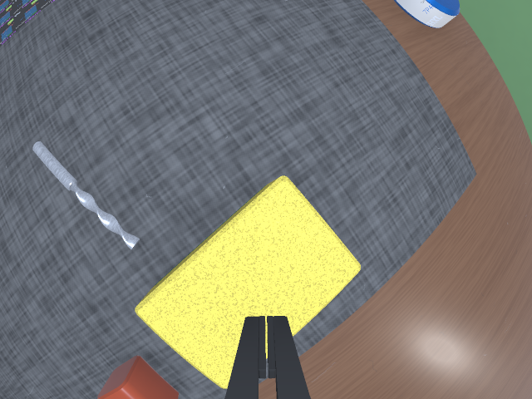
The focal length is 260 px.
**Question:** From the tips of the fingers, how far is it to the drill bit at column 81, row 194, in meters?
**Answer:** 0.124 m

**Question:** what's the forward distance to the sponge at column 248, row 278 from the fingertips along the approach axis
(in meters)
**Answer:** 0.019 m

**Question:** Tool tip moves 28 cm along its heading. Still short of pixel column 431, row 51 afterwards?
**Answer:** nope

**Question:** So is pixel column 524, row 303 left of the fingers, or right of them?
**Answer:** right

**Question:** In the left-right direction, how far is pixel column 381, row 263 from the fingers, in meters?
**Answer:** 0.080 m to the right

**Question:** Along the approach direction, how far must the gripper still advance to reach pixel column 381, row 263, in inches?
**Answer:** 2.7 in

